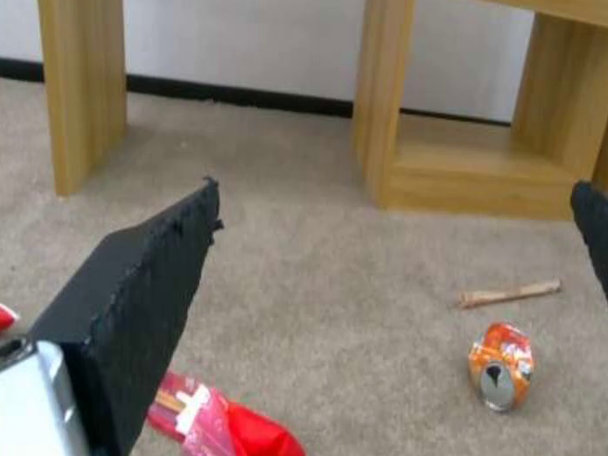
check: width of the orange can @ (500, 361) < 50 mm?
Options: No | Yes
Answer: No
